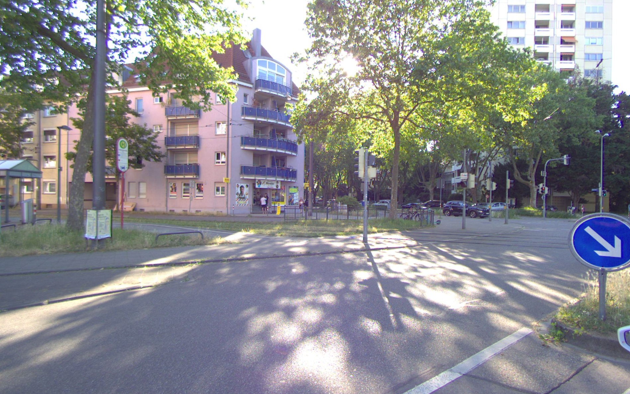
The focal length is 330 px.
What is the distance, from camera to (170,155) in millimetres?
32816

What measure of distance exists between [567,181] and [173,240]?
5910 centimetres

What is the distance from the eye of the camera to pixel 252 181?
35.6 metres

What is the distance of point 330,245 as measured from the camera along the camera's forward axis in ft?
35.4

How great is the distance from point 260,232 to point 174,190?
21237mm

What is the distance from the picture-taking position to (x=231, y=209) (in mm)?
28231

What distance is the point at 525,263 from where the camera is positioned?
27.1 feet

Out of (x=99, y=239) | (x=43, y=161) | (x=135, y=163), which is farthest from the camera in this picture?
(x=43, y=161)

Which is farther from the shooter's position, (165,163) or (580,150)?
(580,150)

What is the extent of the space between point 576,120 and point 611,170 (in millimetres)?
13932

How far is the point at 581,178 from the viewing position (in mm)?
45648

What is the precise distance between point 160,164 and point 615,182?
57809 mm

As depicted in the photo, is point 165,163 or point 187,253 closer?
point 187,253

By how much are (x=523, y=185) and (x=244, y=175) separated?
44.3m

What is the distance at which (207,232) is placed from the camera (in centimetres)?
1244

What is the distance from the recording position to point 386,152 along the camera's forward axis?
87.5 feet

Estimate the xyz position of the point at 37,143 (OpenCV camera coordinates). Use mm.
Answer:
(-28508, -5242, 33813)

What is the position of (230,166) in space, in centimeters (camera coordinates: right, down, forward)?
(-795, -278, 3072)

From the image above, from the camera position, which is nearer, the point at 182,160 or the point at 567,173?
the point at 182,160

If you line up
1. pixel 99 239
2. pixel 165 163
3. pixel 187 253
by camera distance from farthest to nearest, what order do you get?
1. pixel 165 163
2. pixel 99 239
3. pixel 187 253

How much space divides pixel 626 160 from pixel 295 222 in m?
49.8

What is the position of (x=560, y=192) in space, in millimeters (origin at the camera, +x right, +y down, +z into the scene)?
(44351, -881, 59039)

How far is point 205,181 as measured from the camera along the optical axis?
31320 millimetres
